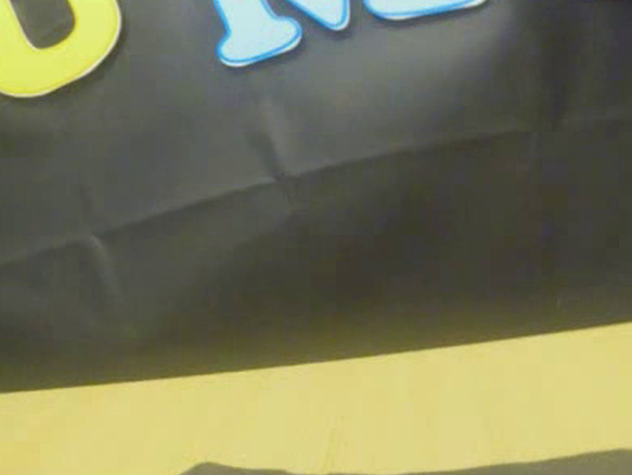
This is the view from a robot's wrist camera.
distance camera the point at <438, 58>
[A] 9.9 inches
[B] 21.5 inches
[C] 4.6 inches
B
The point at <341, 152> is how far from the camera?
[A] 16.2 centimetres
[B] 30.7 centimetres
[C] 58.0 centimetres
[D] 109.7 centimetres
C
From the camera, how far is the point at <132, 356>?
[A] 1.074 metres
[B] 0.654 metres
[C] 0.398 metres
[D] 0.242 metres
B
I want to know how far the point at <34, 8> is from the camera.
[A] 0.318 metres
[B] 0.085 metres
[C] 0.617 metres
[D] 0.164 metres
C
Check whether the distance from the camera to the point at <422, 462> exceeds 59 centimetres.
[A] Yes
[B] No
B
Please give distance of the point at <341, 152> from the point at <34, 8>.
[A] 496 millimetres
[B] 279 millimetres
A
